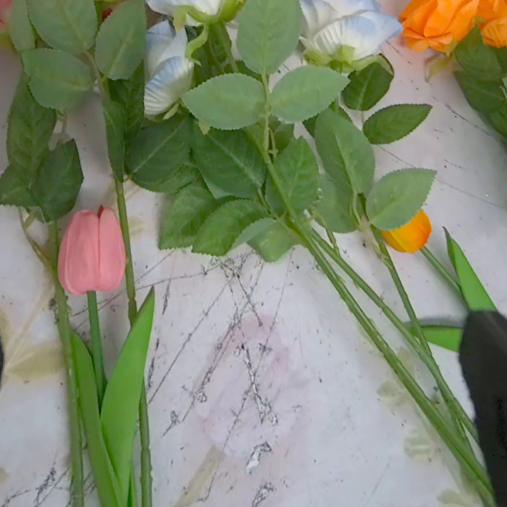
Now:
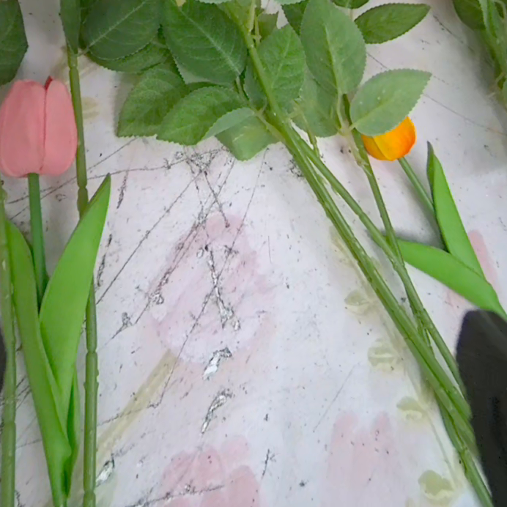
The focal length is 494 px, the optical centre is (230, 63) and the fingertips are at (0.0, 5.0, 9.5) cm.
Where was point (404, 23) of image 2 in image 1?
[409, 123]
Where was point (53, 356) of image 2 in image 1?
[113, 453]
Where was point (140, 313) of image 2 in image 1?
[187, 410]
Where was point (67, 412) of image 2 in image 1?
[127, 505]
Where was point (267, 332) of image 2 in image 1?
[303, 426]
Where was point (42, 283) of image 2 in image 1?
[102, 386]
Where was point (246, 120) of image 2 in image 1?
[270, 227]
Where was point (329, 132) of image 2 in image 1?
[349, 228]
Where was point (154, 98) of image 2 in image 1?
[189, 213]
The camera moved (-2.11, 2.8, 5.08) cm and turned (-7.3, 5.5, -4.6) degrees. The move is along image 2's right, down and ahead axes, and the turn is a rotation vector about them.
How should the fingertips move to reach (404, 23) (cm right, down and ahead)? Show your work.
Match in image 1: (409, 123)
Lens distortion: small
Without the rotation = (409, 123) rotated by (7.3, -5.5, 4.6) degrees = (353, 71)
Shift in x = 353 - 404 = -51 px
Pixels from centre = 353 - 230 = 123 px
Depth = (focal length * move right - pixels from centre * move ahead) / shift = (494 * (-2.11) - 123 * 5.08) / (-51) = (-1042.34 - 624.84) / (-51) = -1667.18 / (-51) = 32.7 cm
Right of the camera ~ 11.6 cm
Down from the camera ~ -2.4 cm
Offset = (right, down, depth) - fingertips = (11.6, -2.4, 32.7) - (0.0, 5.0, 9.5) = (11.6, -7.4, 23.2) cm
Between the fingers? no
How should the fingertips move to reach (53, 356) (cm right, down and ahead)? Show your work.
Match in image 1: (113, 453)
Lens distortion: small
Without the rotation = (113, 453) rotated by (7.3, -5.5, 4.6) degrees = (47, 358)
Shift in x = 47 - 53 = -6 px, too small to triangulate
Estimated depth ~ 21.1 cm
Right of the camera ~ -7.5 cm
Down from the camera ~ 11.7 cm
Offset = (right, down, depth) - fingertips = (-7.5, 11.7, 21.1) - (0.0, 5.0, 9.5) = (-7.5, 6.7, 11.6) cm
Between the fingers? no
